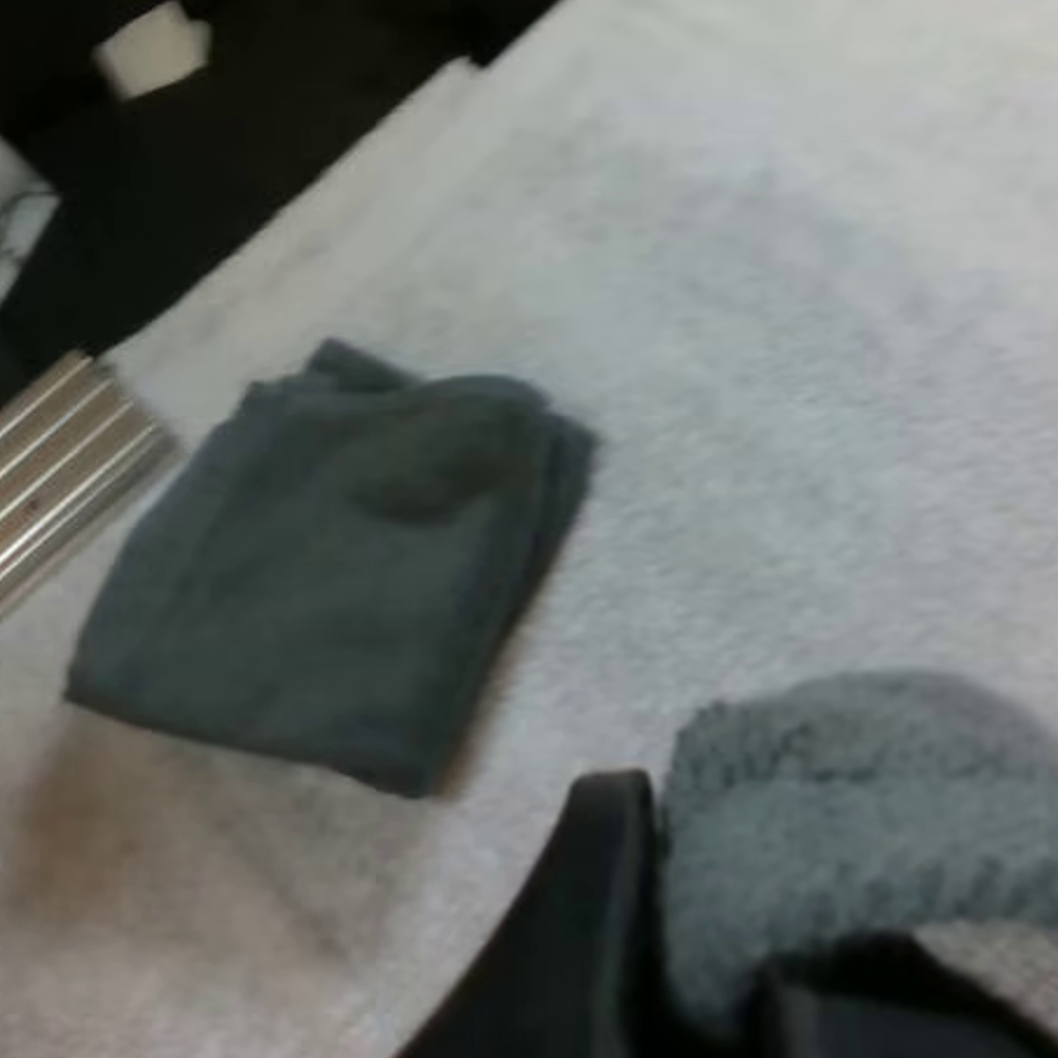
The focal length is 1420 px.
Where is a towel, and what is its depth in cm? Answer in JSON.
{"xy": [316, 599], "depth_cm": 47.2}
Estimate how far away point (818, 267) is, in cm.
56.8
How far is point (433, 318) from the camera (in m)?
0.603
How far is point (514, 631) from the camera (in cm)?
51.4
